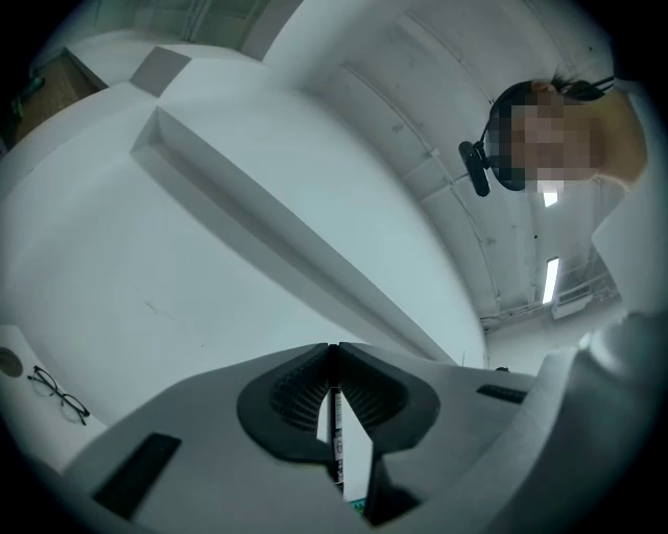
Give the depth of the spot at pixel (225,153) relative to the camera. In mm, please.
380
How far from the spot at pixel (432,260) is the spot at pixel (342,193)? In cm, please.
107.1
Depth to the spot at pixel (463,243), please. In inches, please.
75.5
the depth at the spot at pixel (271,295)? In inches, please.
20.1
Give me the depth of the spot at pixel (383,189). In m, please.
1.092
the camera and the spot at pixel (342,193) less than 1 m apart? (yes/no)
Yes.
